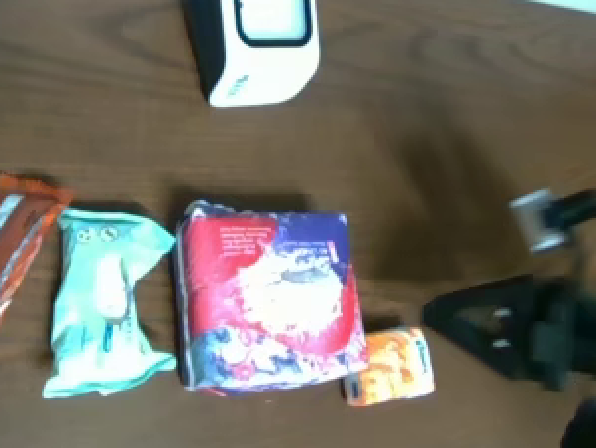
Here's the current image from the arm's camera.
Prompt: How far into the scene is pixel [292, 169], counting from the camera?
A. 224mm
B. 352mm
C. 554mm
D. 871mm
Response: C.

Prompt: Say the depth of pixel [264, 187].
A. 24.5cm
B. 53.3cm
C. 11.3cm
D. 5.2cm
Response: B.

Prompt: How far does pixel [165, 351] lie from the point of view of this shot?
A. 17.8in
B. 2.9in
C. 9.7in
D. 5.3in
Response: A.

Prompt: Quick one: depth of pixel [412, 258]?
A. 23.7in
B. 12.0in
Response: A.

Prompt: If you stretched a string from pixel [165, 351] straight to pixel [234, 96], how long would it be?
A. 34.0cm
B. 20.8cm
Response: B.

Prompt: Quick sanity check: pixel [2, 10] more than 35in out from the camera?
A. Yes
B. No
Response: B.

